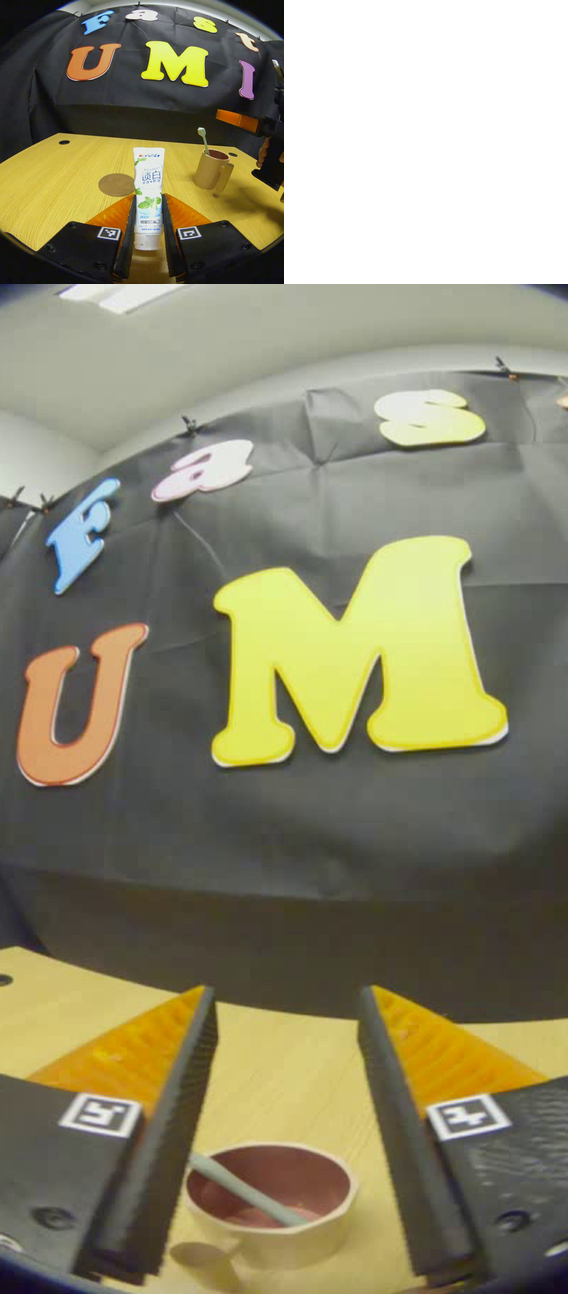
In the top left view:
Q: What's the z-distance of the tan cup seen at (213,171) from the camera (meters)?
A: 0.245 m
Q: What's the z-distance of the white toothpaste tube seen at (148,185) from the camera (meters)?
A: 0.123 m
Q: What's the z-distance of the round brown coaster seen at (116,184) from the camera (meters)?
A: 0.271 m
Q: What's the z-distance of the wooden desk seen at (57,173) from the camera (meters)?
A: 0.272 m
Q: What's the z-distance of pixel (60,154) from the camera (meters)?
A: 0.377 m
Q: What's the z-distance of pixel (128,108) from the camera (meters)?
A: 0.564 m
